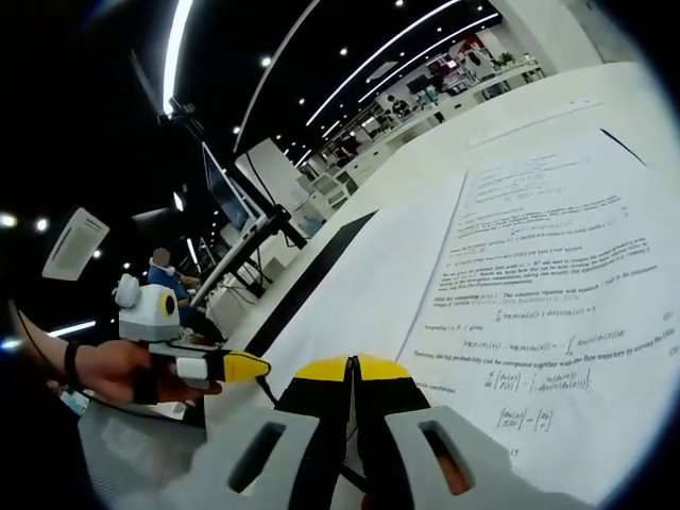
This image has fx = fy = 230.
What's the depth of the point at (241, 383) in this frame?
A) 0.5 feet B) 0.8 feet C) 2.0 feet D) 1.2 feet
B
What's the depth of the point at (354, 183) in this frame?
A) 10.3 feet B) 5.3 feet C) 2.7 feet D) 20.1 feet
A
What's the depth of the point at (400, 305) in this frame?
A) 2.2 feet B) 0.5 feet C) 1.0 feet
B
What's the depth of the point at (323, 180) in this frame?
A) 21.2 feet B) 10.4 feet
B
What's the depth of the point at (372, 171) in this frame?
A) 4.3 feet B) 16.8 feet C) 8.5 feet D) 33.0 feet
C
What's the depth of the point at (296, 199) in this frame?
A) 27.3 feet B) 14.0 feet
B
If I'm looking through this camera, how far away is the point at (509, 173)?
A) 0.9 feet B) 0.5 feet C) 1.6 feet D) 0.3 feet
B
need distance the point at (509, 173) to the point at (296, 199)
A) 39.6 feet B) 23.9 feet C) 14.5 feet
C
